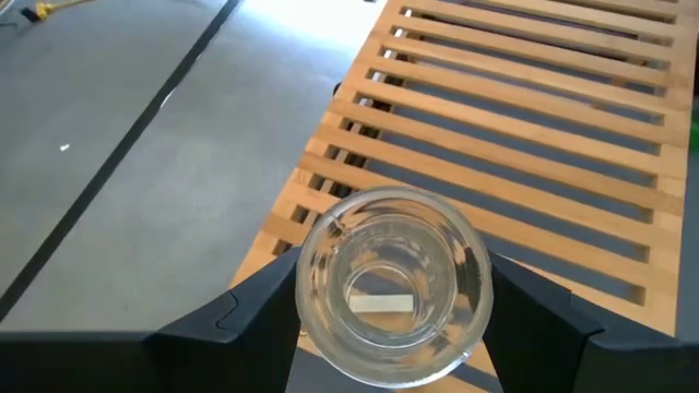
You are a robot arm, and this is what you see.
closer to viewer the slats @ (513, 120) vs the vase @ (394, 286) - The vase
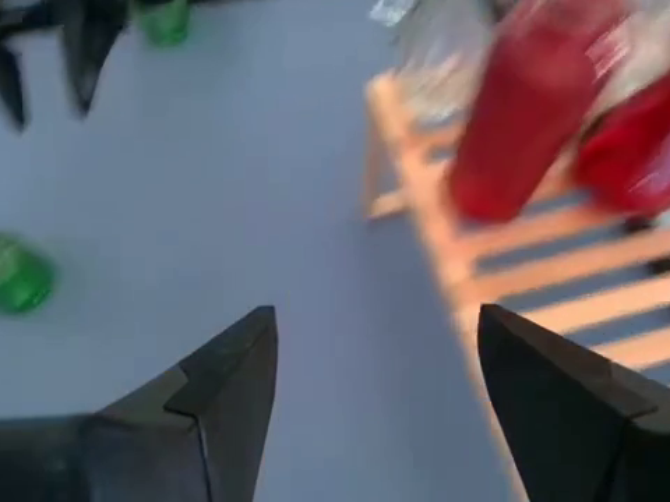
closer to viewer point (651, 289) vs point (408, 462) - Point (651, 289)
